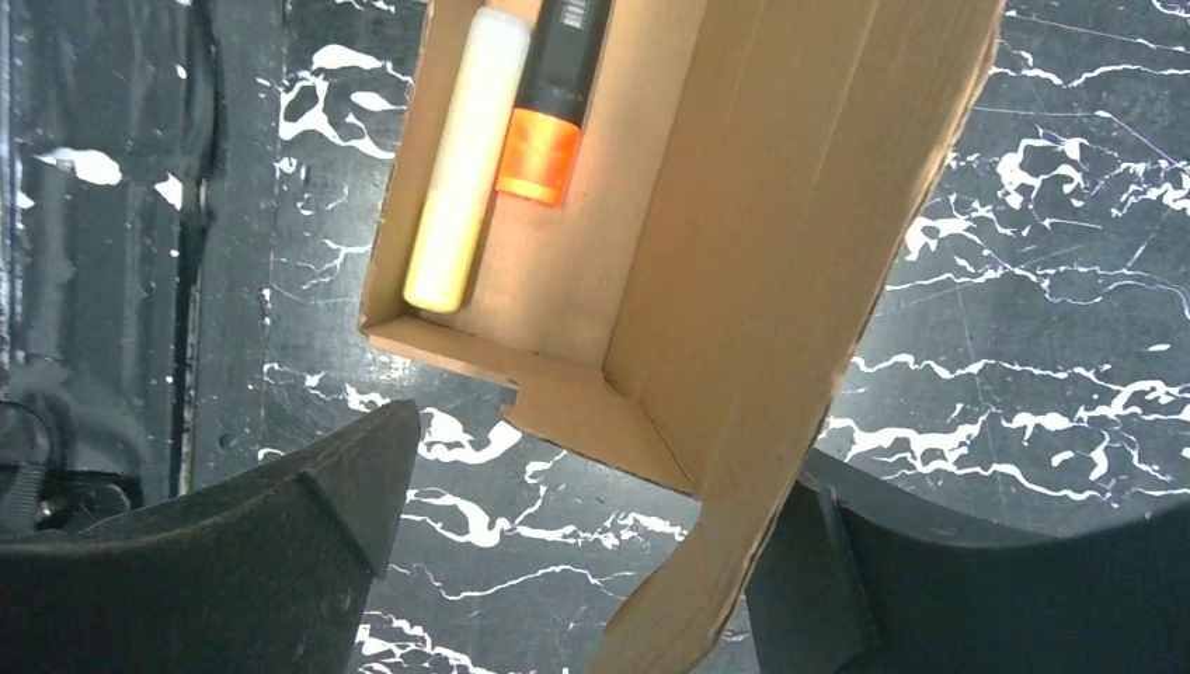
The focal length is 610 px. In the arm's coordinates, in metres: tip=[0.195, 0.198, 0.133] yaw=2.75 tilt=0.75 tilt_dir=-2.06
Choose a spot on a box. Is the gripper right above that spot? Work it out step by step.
Box: at (667, 312)
Going straight down, the gripper lands at: (551, 357)
Gap right in the picture ≈ 0.037 m
Gap up in the picture ≈ 0.022 m
Picture right, in the arm's axes = (cos(yaw), sin(yaw)) = (cos(2.75), sin(2.75)) = (-0.924, 0.382)
Picture up, in the arm's axes = (-sin(yaw), cos(yaw)) = (-0.382, -0.924)
Move = gap right × picture right + gap up × picture up = 0.037 × (-0.924, 0.382) + 0.022 × (-0.382, -0.924) = (-0.043, -0.006) m
Target = tip + move = (0.195, 0.198) + (-0.043, -0.006) = (0.152, 0.192) m
Distance to move = √((-0.043)² + (-0.006)²) = 0.043 m
Lined up (within 0.02 m)? 0.043 ≥ 0.02, so no
